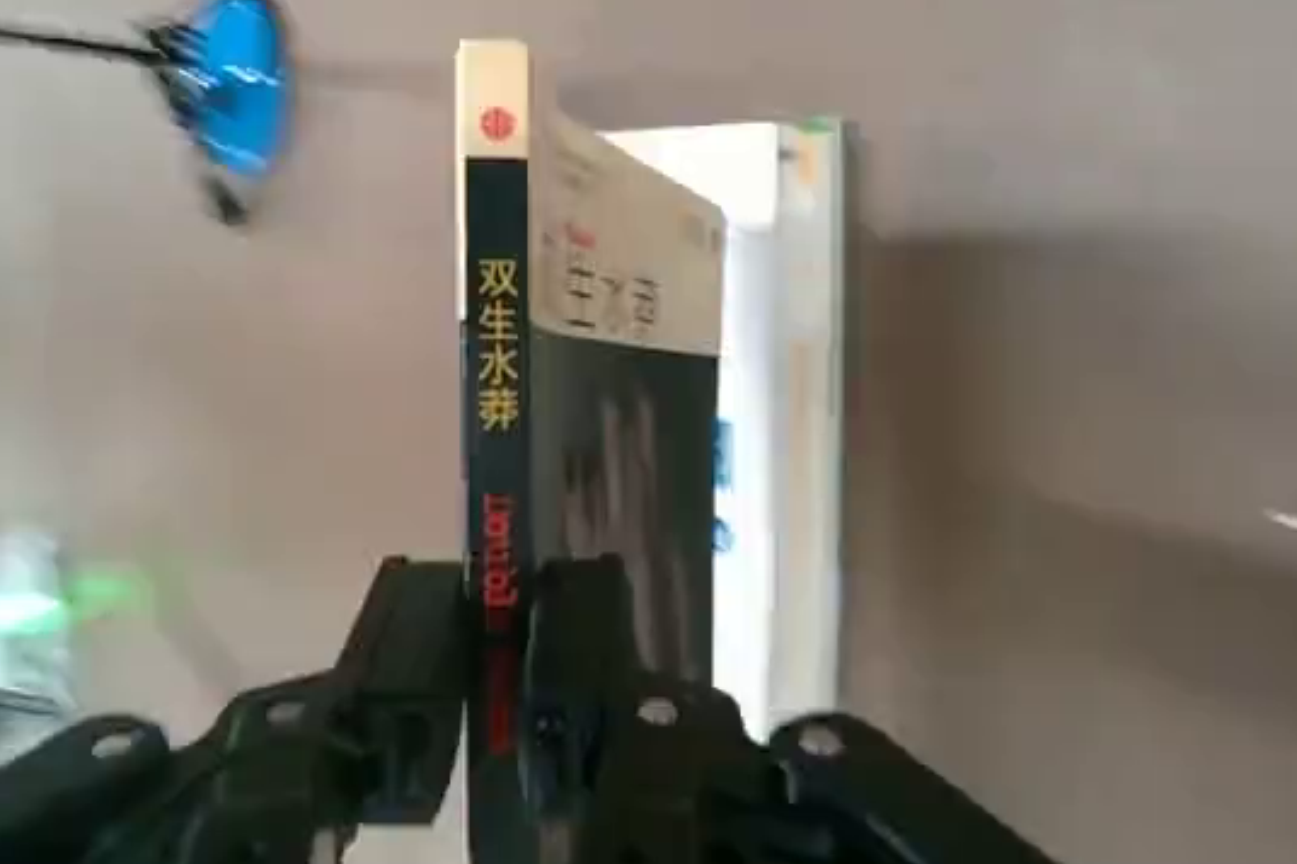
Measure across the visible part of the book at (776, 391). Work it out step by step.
Physical size ~ 23.2 cm
Opposite edges: (725, 124), (836, 696)
Size in the image = sqrt((836 - 725)**2 + (696 - 124)**2) = 583 px
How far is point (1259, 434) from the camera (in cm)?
26.8
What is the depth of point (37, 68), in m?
1.108
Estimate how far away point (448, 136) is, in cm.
53.5
